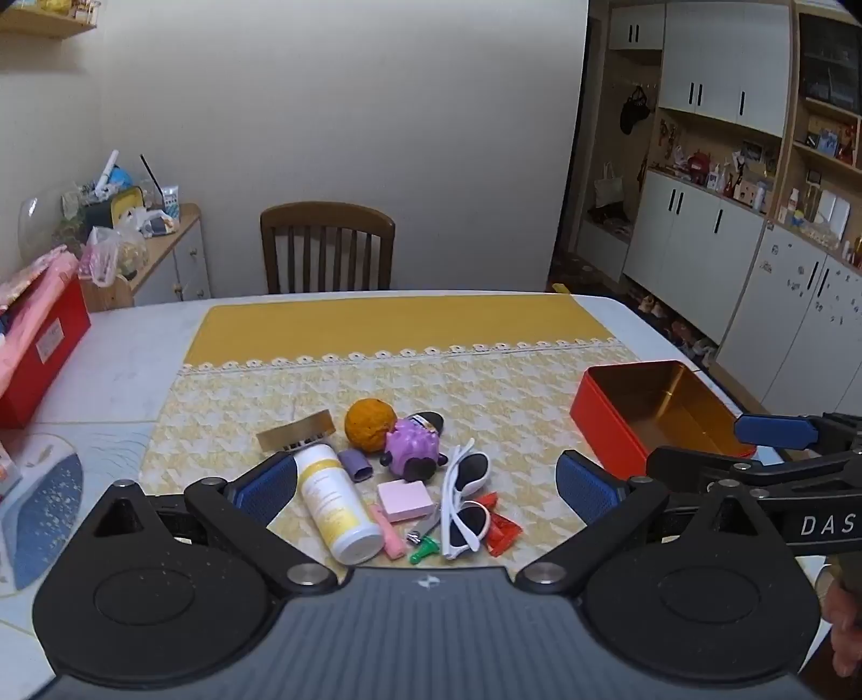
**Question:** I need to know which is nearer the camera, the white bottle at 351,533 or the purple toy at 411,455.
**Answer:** The white bottle

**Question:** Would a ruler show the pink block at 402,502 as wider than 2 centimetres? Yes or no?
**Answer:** Yes

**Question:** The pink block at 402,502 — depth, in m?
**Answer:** 0.339 metres

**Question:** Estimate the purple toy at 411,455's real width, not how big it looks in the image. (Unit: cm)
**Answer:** 5.6 centimetres

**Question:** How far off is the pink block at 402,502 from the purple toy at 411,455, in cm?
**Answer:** 4.3 centimetres

